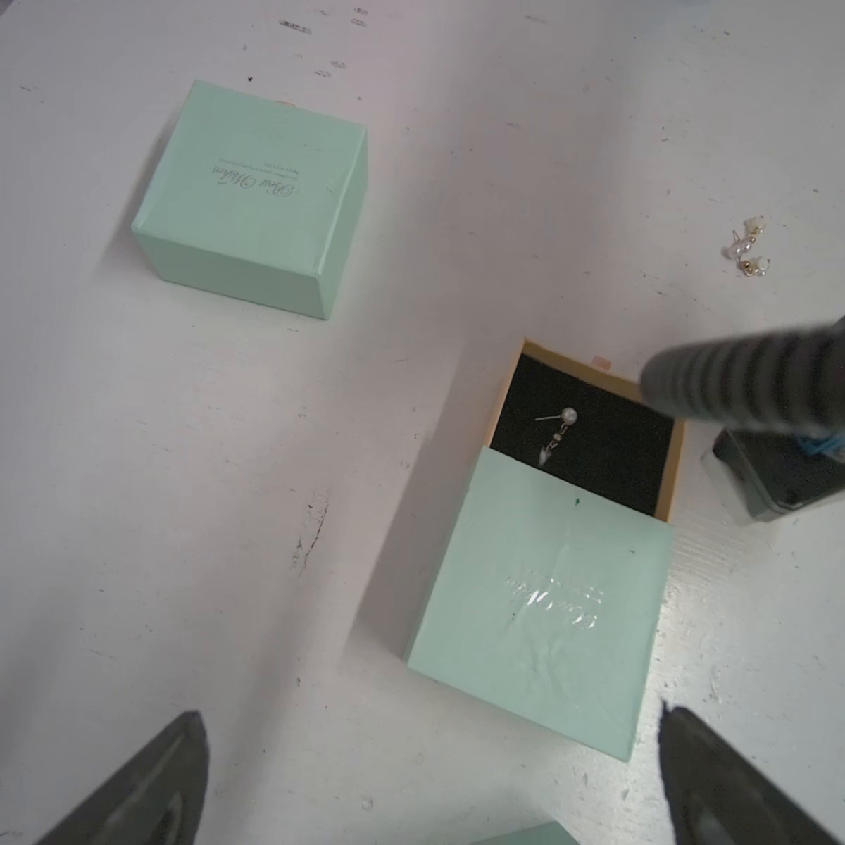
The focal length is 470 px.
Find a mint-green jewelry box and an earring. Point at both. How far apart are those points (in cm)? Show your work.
Mint-green jewelry box: at (252, 203), depth ≈ 22.6 cm
Earring: at (566, 415), depth ≈ 23.2 cm
Offset across the image ≈ 17.9 cm
Depth offset = 23.2 - 22.6 = 0.6 cm
Straight-line distance = √(offset across the image² + depth offset²) = √(17.9² + 0.6²) = 17.9 cm
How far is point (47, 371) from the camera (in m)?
0.23
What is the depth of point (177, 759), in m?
0.08
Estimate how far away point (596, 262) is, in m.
0.28
